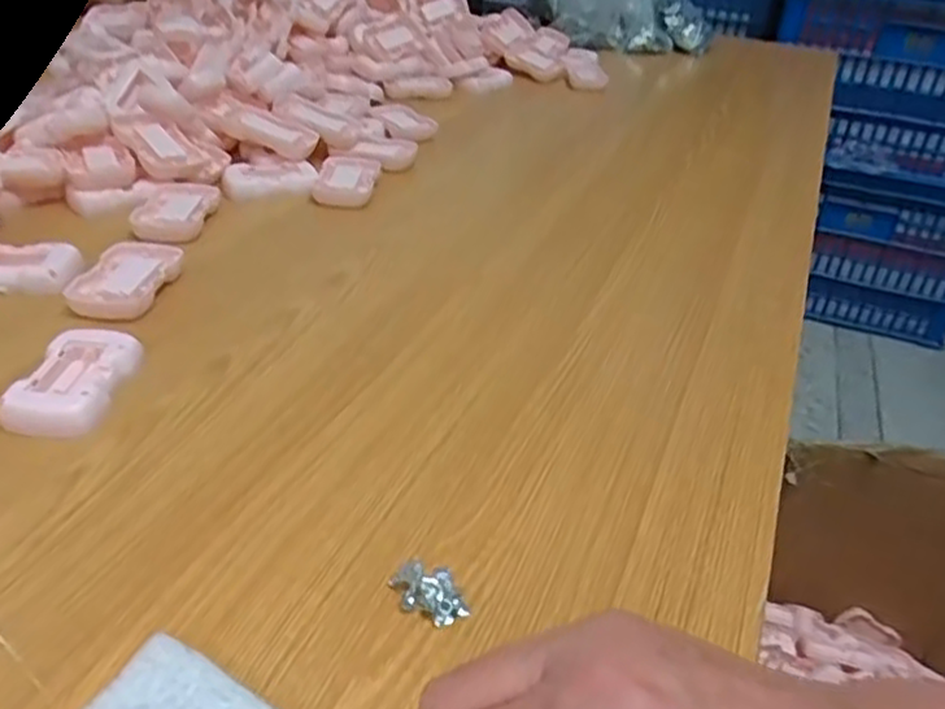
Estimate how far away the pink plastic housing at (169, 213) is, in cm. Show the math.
Edges: (131, 211), (215, 211)
Actual size ≈ 7.1 cm
Size in the image = 215 - 131 = 84 px
Focal length ≈ 790 px
Distance = focal length × actual size / size in the image = 790 × 7.1 / 84 = 66.8 cm
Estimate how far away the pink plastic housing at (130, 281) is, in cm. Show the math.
Edges: (86, 317), (167, 244)
Actual size ≈ 7.9 cm
Size in the image = √((167 - 86)² + (317 - 244)²) = 109 px
Distance = focal length × actual size / size in the image = 790 × 7.9 / 109 = 57.3 cm
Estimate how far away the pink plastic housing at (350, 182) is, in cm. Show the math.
Edges: (312, 186), (375, 186)
Actual size ≈ 6.0 cm
Size in the image = 375 - 312 = 63 px
Distance = focal length × actual size / size in the image = 790 × 6.0 / 63 = 75.2 cm
